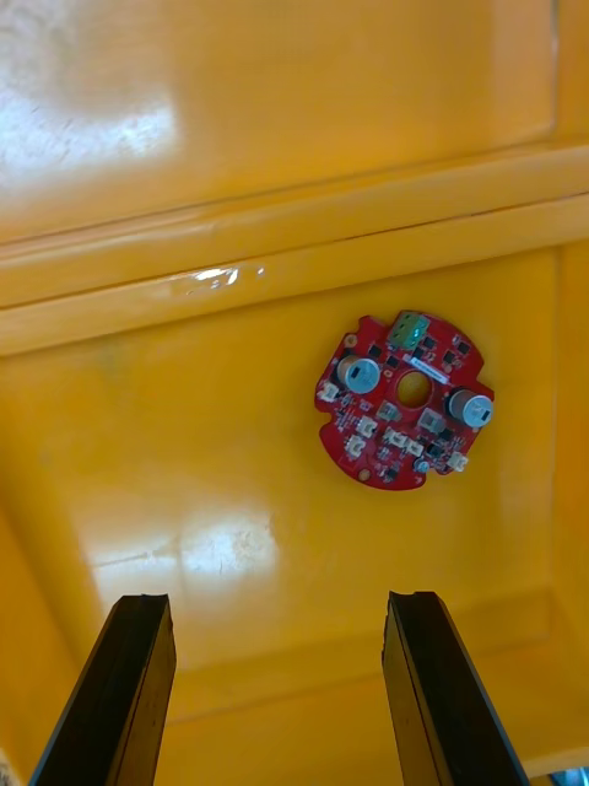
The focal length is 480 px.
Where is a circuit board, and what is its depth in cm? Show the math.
Location: (404, 415)
Edges: (361, 483), (446, 321)
Apparent span = sqrt((446 - 361)^2 + (483 - 321)^2) = 183 px
Actual span ≈ 9.1 cm
Depth = focal length * actual span / apparent span = 480 * 9.1 / 183 = 23.9 cm
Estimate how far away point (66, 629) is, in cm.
28.1
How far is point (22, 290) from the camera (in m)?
0.153
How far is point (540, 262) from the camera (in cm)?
23.4
